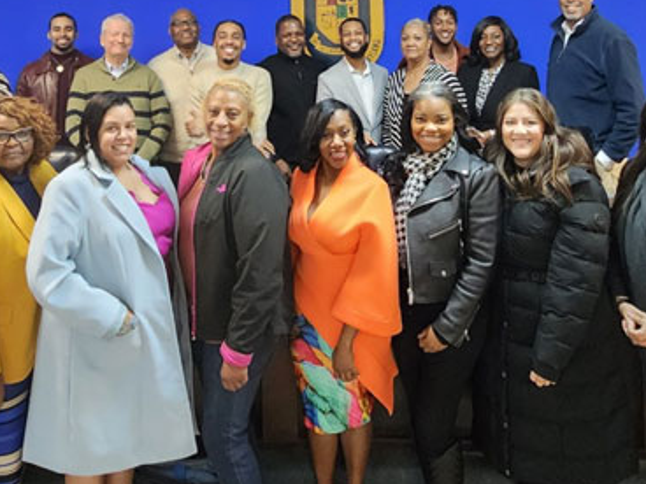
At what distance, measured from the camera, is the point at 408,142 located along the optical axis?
7.26 feet

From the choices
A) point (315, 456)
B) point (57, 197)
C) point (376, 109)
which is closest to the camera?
point (57, 197)

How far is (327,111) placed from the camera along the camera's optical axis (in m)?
2.08

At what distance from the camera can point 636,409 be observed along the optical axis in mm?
2488

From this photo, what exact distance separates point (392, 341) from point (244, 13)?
11.2 feet

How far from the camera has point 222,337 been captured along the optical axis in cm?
215

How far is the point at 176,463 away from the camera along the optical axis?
2367 millimetres

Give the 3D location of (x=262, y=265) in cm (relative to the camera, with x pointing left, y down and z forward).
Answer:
(17, 7, 203)

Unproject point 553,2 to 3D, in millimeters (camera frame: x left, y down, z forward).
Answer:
(-1617, -1678, 4821)

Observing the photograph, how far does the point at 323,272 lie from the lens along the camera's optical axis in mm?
2145

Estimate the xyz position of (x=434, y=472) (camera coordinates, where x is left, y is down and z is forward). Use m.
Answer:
(-0.36, 0.73, 2.28)

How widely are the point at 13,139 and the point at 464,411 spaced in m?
1.71

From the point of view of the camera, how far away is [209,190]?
6.85ft

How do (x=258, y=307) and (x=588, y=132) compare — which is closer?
(x=258, y=307)

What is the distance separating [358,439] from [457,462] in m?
0.32

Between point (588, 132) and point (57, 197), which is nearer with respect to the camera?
point (57, 197)

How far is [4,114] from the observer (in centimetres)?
205

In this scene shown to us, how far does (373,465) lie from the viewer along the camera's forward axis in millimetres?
2525

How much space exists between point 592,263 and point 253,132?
2030 mm

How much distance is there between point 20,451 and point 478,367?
4.68 feet

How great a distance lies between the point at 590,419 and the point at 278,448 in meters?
1.12

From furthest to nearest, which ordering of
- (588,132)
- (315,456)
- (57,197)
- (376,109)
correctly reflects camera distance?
(376,109), (588,132), (315,456), (57,197)

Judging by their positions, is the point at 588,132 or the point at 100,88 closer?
the point at 588,132
